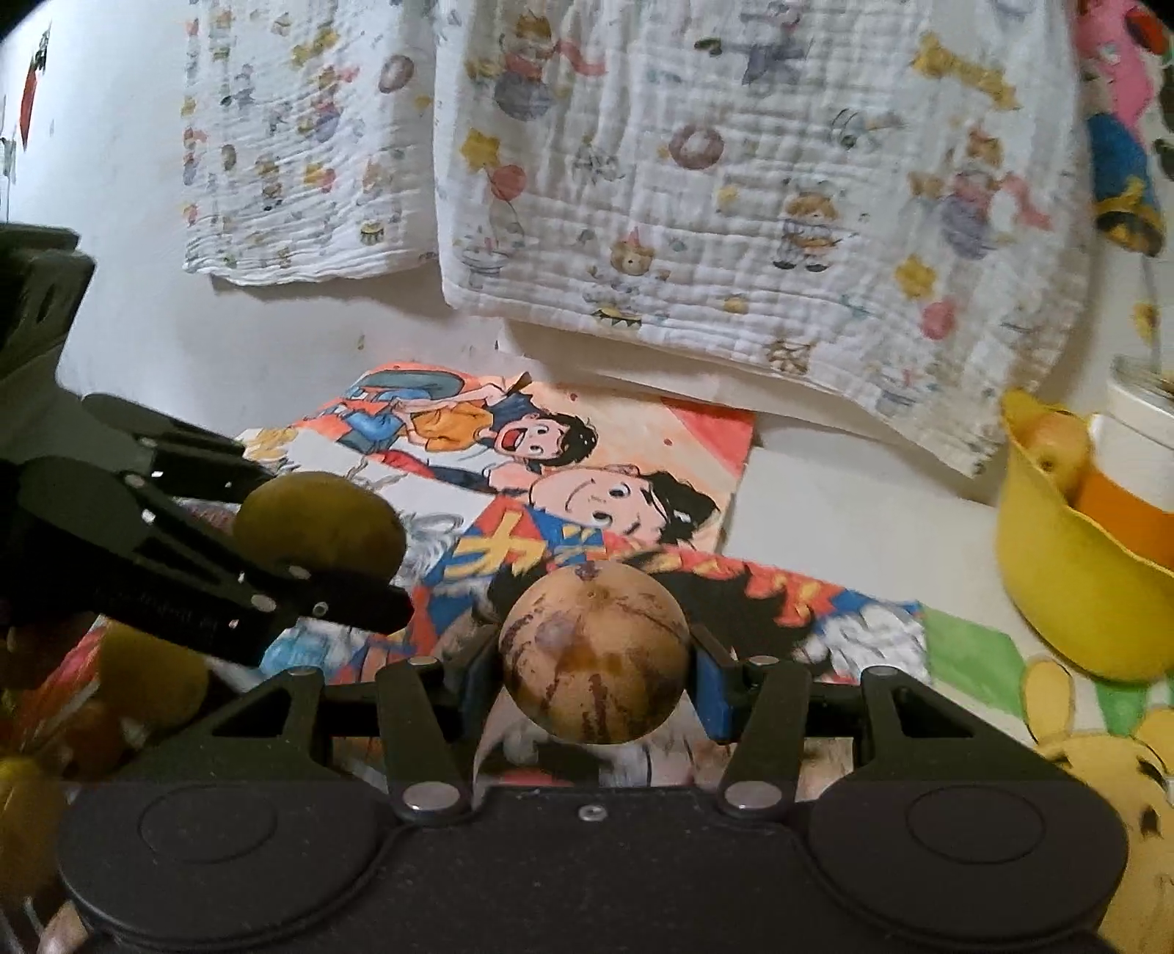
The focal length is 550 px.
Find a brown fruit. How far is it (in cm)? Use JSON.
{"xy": [593, 643], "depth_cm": 11.3}
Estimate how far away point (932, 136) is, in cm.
22.6
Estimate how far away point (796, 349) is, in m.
0.342
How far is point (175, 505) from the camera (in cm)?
12.8
